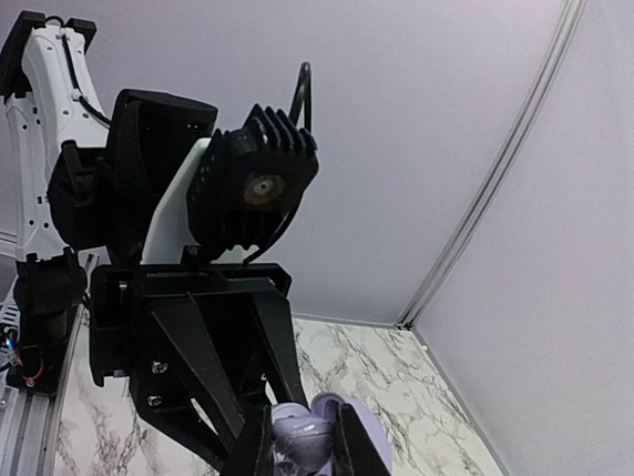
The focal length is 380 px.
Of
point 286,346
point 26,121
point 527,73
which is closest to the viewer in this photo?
point 286,346

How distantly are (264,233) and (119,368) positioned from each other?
0.313 feet

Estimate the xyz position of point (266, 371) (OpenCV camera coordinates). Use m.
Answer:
(-0.020, 0.055, 0.150)

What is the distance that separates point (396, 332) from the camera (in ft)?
2.779

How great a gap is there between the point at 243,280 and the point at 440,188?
0.683m

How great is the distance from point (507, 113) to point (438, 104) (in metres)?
0.195

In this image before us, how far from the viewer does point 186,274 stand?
0.162 m

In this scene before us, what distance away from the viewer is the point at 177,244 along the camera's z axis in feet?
0.528

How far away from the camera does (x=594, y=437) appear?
18.28 inches

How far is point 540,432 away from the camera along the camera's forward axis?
55.9cm

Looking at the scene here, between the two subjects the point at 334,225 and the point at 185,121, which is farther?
the point at 334,225

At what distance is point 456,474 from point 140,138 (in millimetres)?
653

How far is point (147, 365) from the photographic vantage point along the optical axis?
5.46 inches

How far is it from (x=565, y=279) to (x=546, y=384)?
0.197 m

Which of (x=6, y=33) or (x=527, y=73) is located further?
(x=527, y=73)

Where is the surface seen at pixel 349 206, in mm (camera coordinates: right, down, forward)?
(63, -59, 730)

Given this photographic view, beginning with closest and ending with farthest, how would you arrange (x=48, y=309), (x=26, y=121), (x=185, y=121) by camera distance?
(x=185, y=121) → (x=26, y=121) → (x=48, y=309)

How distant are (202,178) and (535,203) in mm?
753

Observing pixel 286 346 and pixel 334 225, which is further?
pixel 334 225

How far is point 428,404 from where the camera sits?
2.186 feet

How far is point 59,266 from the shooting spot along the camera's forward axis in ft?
1.206

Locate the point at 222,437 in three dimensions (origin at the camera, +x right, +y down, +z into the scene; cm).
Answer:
(-3.3, 7.1, 12.0)

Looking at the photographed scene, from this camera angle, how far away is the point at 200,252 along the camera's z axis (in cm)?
16.3
